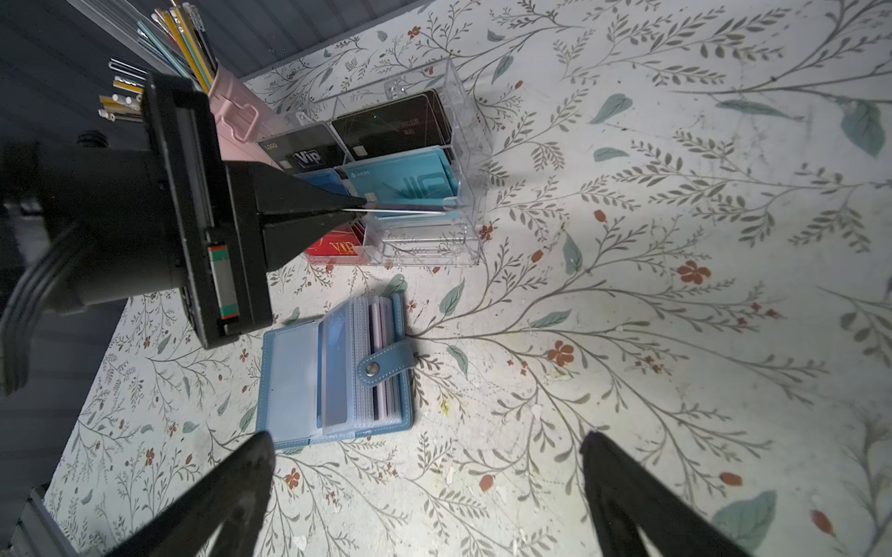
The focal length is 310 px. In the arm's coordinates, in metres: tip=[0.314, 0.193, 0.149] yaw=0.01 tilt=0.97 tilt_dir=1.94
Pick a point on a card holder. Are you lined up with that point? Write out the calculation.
Card holder: at (339, 362)
Spot straight below the gripper: (520, 432)
Offset right in the image ≈ -0.133 m
Offset up in the image ≈ 0.047 m
Image right, in the arm's axes = (cos(yaw), sin(yaw)) = (cos(0.01), sin(0.01)) = (1.000, 0.010)
Image up, in the arm's axes = (-sin(yaw), cos(yaw)) = (-0.010, 1.000)
Move = offset right · image right + offset up · image up = -0.133 · (1.000, 0.010) + 0.047 · (-0.010, 1.000) = (-0.133, 0.046) m
New position = tip + move = (0.314, 0.193) + (-0.133, 0.046) = (0.181, 0.239) m
Distance to move = √((-0.133)² + 0.046²) = 0.141 m
Lined up (within 0.02 m)? 0.141 ≥ 0.02, so no
